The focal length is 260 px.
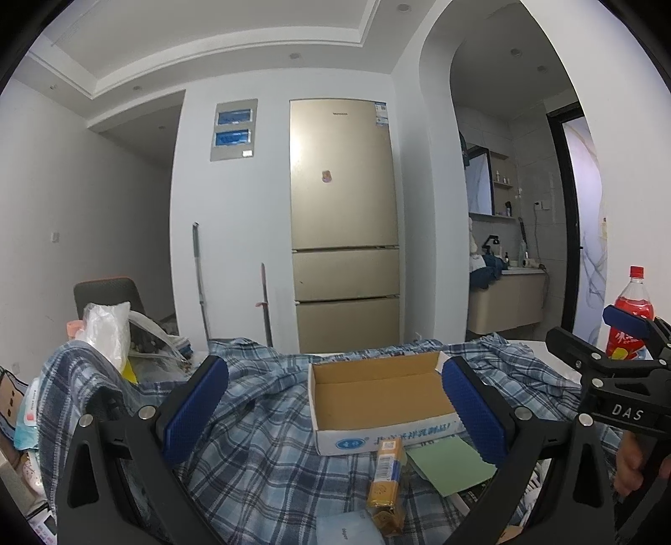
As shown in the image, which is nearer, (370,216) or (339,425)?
(339,425)

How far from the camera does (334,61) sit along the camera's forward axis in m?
1.456

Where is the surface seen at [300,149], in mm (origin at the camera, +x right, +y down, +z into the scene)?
(-173, -653, 1130)

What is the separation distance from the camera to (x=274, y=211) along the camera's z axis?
64.48 inches

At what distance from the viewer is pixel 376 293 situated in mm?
1262

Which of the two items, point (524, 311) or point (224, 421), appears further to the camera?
point (524, 311)

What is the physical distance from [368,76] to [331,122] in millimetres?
1020

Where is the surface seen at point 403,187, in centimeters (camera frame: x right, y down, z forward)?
(49.1, -69.0, 172.5)

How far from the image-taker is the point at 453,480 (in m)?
0.165

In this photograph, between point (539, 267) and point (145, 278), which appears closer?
point (539, 267)

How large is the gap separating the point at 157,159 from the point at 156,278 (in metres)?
1.724

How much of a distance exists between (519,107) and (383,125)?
1.685 metres

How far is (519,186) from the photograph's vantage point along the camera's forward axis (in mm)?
1809

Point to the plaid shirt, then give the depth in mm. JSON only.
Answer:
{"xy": [260, 440], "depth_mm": 248}

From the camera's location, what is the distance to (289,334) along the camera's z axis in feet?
5.736

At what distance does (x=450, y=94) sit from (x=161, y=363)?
6.417 feet

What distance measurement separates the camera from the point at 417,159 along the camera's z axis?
4.781ft

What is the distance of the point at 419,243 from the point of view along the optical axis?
1.557 m
